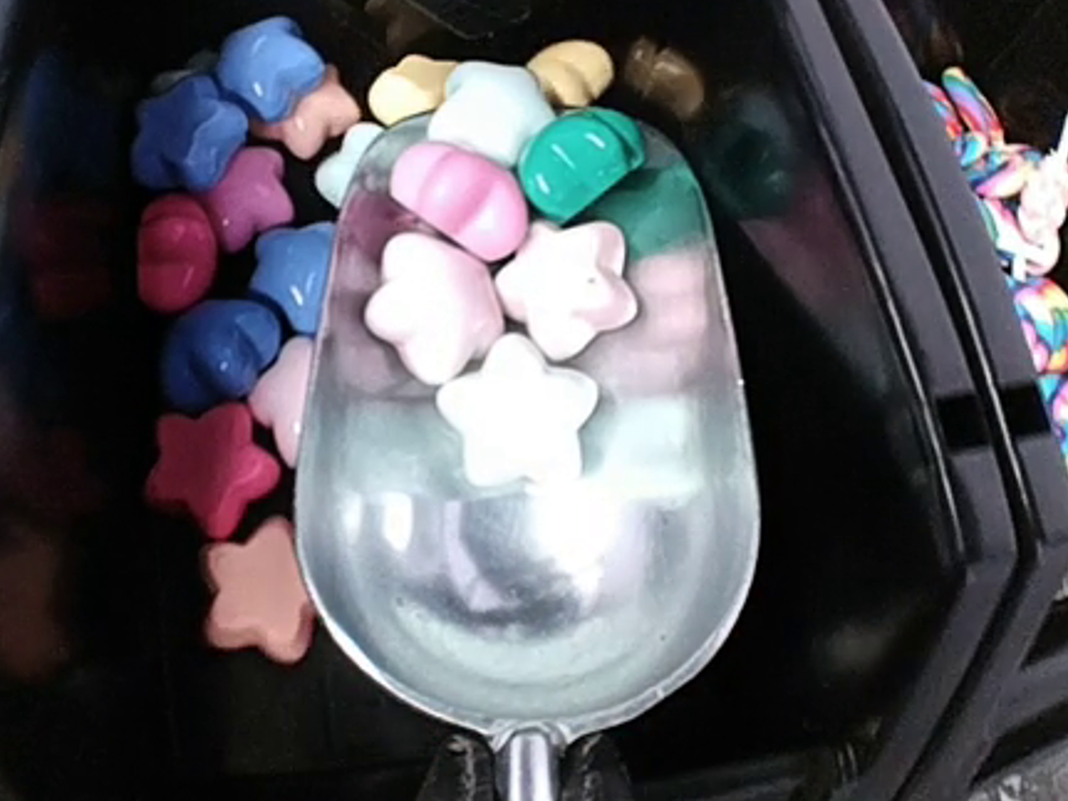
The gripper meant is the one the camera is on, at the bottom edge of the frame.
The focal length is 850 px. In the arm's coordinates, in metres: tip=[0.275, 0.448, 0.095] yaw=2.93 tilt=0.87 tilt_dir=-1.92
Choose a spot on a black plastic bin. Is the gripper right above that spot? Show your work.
Black plastic bin: at (125, 760)
Spot straight below the gripper: (466, 737)
Offset right in the picture ~ -0.055 m
Offset up in the picture ~ -0.004 m
Picture right, in the arm's axes = (cos(yaw), sin(yaw)) = (cos(2.93), sin(2.93)) = (-0.978, 0.210)
Picture up, in the arm's axes = (-sin(yaw), cos(yaw)) = (-0.210, -0.978)
Move = offset right * picture right + offset up * picture up = -0.055 * (-0.978, 0.210) + (-0.004) * (-0.210, -0.978) = (0.055, -0.008) m
New position = tip + move = (0.275, 0.448) + (0.055, -0.008) = (0.330, 0.440) m
Distance to move = sqrt(0.055**2 + (-0.008)**2) = 0.056 m
Lined up (within 0.02 m)? 0.056 >= 0.02, so no
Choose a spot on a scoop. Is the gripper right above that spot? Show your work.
Scoop: at (531, 613)
Spot straight below the gripper: (466, 737)
Offset right in the picture ~ 0.000 m
Offset up in the picture ~ 0.019 m
Picture right, in the arm's axes = (cos(yaw), sin(yaw)) = (cos(2.93), sin(2.93)) = (-0.978, 0.210)
Picture up, in the arm's axes = (-sin(yaw), cos(yaw)) = (-0.210, -0.978)
Move = offset right * picture right + offset up * picture up = 0.000 * (-0.978, 0.210) + 0.019 * (-0.210, -0.978) = (-0.004, -0.019) m
New position = tip + move = (0.275, 0.448) + (-0.004, -0.019) = (0.271, 0.429) m
Distance to move = sqrt((-0.004)**2 + (-0.019)**2) = 0.019 m
Lined up (within 0.02 m)? 0.019 < 0.02, so yes
